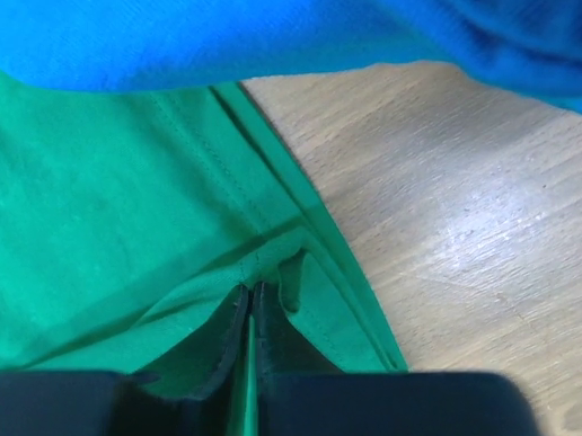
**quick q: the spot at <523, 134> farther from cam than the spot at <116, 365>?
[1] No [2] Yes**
[1] No

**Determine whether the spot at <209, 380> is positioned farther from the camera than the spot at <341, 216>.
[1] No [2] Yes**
[1] No

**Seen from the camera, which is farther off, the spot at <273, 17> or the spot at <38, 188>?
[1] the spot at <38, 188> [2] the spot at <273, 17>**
[1] the spot at <38, 188>

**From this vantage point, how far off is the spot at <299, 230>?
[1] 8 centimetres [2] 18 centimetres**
[2] 18 centimetres

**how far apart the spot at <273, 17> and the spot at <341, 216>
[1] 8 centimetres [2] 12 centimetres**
[2] 12 centimetres

